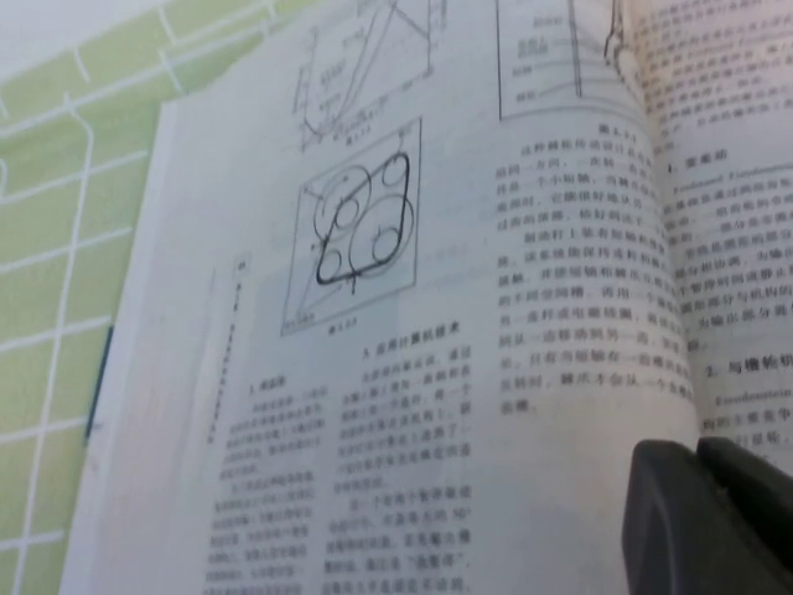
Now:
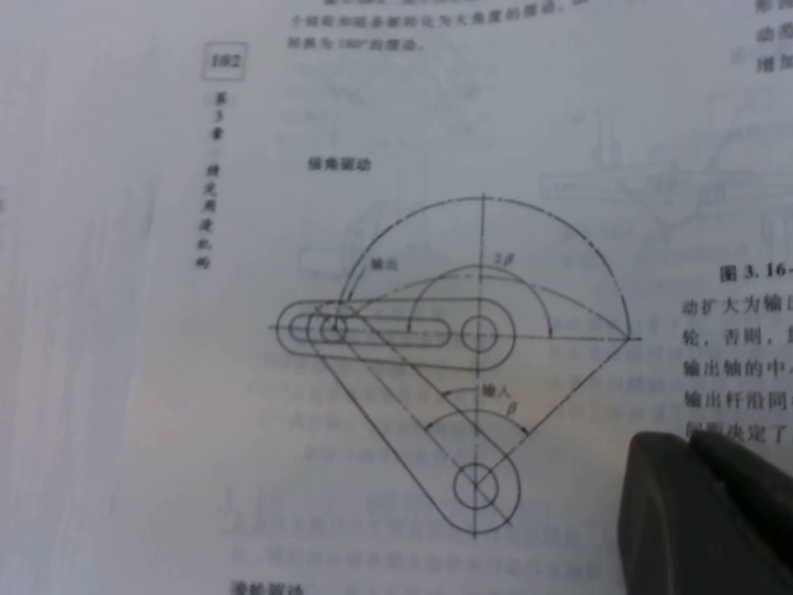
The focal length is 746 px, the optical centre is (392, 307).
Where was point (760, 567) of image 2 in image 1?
on the gripper
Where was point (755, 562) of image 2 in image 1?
on the gripper
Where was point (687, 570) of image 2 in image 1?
on the gripper
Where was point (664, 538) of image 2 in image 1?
on the gripper
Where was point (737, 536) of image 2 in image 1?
on the gripper
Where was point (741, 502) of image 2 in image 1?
on the gripper
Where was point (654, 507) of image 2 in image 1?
on the gripper
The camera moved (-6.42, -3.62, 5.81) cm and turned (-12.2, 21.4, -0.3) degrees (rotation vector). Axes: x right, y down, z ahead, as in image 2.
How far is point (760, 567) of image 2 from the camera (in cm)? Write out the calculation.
In image 1: it moves with the camera, so can't triangulate
Depth by eye ≈ 7.6 cm
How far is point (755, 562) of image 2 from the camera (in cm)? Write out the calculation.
In image 1: it moves with the camera, so can't triangulate
Depth by eye ≈ 7.7 cm
